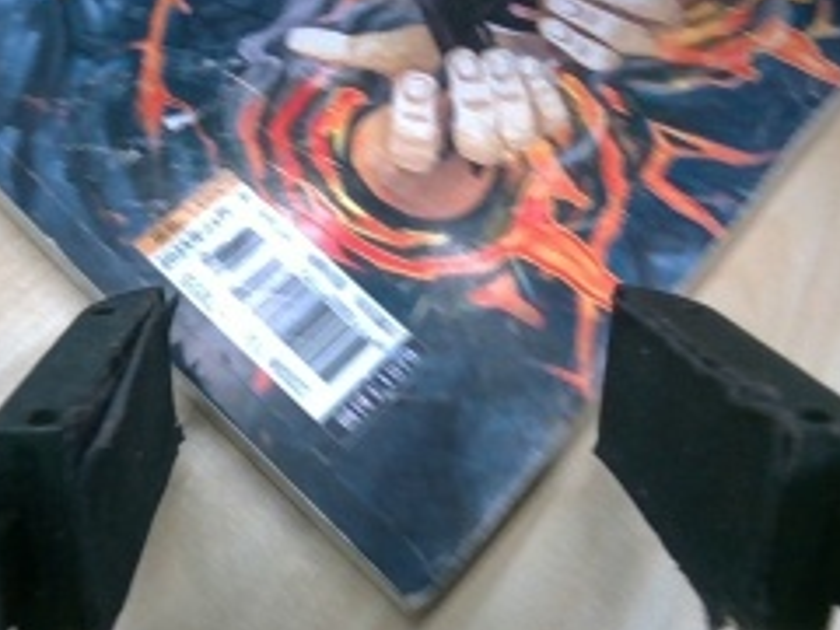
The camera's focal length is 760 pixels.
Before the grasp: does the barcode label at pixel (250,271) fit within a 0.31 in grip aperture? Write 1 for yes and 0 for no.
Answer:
0
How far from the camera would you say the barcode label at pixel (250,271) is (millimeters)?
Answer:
114 mm.
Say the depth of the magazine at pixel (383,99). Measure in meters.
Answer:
0.132 m.
